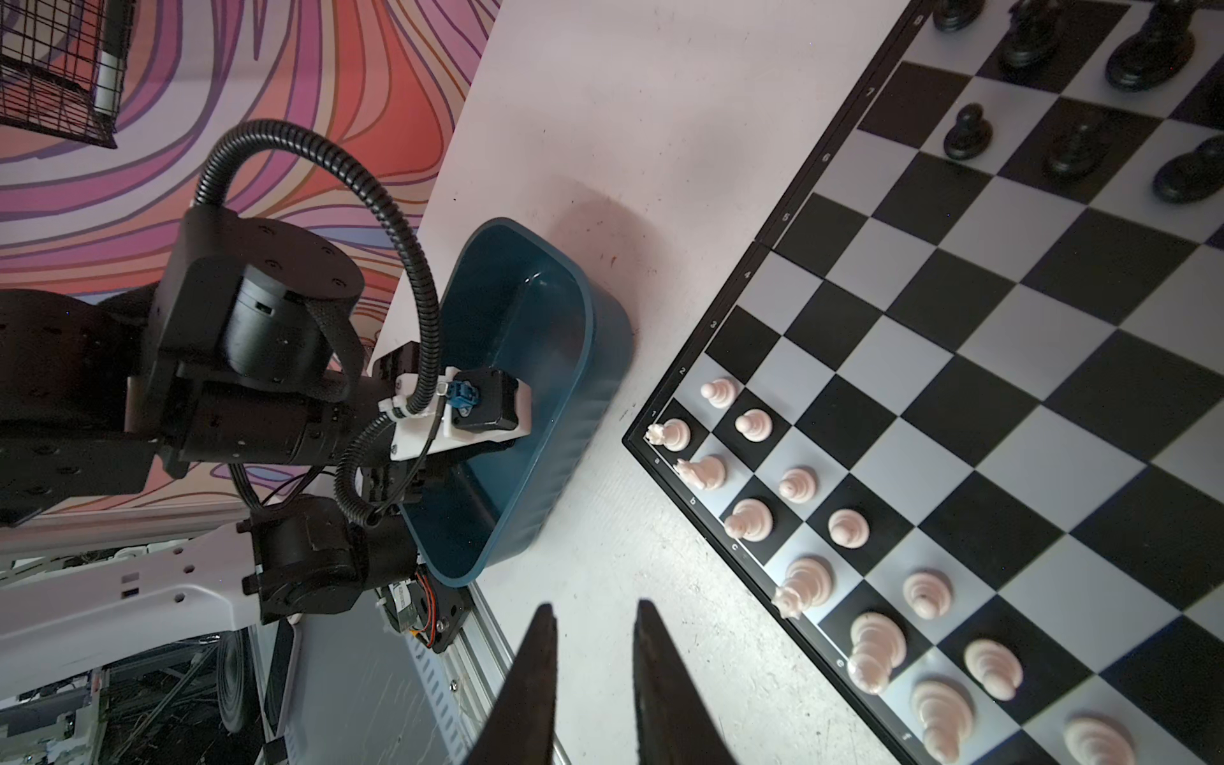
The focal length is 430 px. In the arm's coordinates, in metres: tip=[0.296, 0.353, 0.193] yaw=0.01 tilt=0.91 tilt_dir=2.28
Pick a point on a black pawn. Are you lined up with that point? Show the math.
Black pawn: pixel (966, 139)
Going straight down, the gripper lands at: (788, 532)
Offset right in the image ~ 0.088 m
Offset up in the image ~ 0.159 m
Image right, in the arm's axes = (cos(yaw), sin(yaw)) = (cos(0.01), sin(0.01)) = (1.000, 0.010)
Image up, in the arm's axes = (-sin(yaw), cos(yaw)) = (-0.010, 1.000)
Move = offset right * image right + offset up * image up = 0.088 * (1.000, 0.010) + 0.159 * (-0.010, 1.000) = (0.086, 0.160) m
New position = tip + move = (0.296, 0.353) + (0.086, 0.160) = (0.382, 0.513) m
Length of the move = sqrt(0.086**2 + 0.160**2) = 0.182 m
Lined up (within 0.02 m)? 0.182 >= 0.02, so no
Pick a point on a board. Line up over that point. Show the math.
Board: pixel (962, 322)
Going straight down, the gripper lands at: (788, 532)
Offset right in the image ~ 0.078 m
Offset up in the image ~ 0.087 m
Image right, in the arm's axes = (cos(yaw), sin(yaw)) = (cos(0.01), sin(0.01)) = (1.000, 0.010)
Image up, in the arm's axes = (-sin(yaw), cos(yaw)) = (-0.010, 1.000)
Move = offset right * image right + offset up * image up = 0.078 * (1.000, 0.010) + 0.087 * (-0.010, 1.000) = (0.077, 0.088) m
New position = tip + move = (0.296, 0.353) + (0.077, 0.088) = (0.373, 0.441) m
Length of the move = sqrt(0.077**2 + 0.088**2) = 0.117 m
Already lined up (within 0.02 m)? 0.117 >= 0.02, so no
